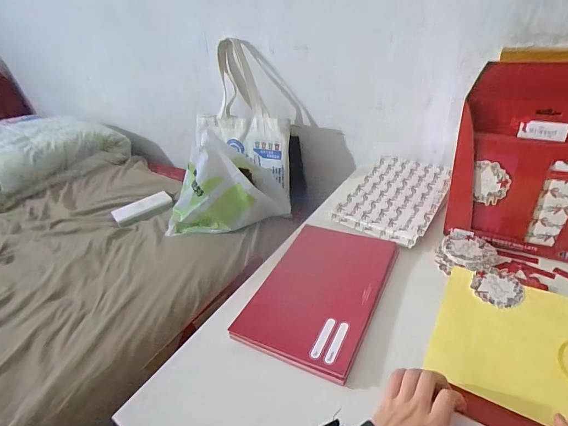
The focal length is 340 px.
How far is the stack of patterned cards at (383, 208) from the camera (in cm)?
71.2
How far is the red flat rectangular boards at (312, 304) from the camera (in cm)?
53.9
